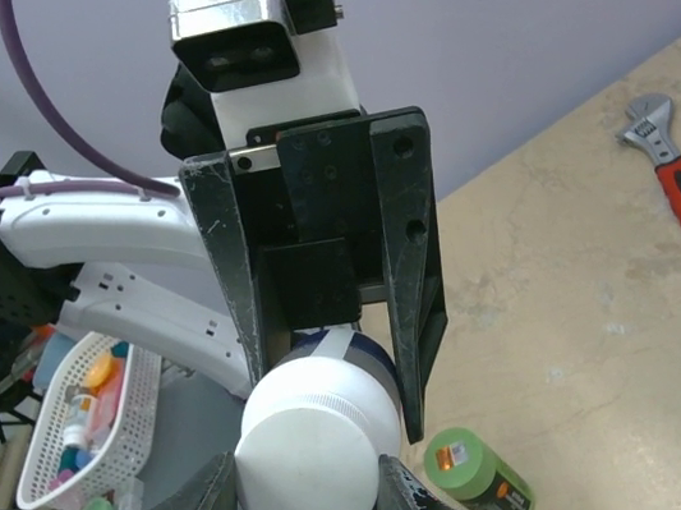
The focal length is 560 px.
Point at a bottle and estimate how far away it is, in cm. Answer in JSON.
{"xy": [469, 472], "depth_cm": 41.2}
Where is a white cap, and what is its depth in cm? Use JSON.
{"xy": [322, 412], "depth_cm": 14.1}
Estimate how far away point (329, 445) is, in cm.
14.2
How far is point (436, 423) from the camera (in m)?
0.580
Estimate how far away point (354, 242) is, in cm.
25.3
